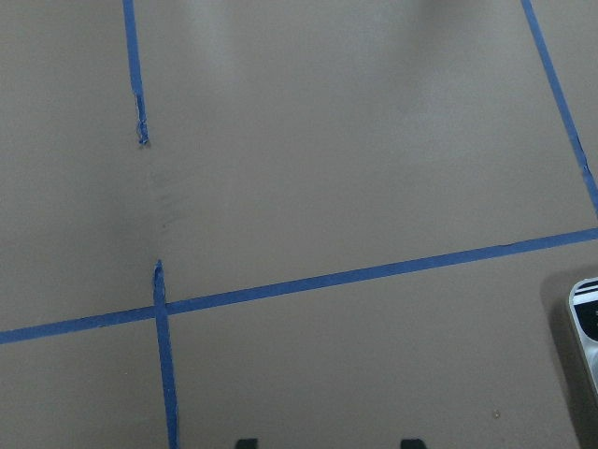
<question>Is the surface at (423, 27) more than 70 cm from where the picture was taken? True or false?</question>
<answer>false</answer>
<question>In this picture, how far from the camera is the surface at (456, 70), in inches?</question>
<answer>16.7 in, roughly.</answer>
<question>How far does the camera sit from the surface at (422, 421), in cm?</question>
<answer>35.2 cm.</answer>
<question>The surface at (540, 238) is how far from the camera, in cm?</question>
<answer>I'd estimate 39.1 cm.</answer>
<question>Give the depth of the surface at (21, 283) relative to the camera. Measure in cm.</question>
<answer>Maybe 36.2 cm.</answer>
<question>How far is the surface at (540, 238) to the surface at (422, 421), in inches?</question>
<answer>Estimated: 7.5 in.</answer>
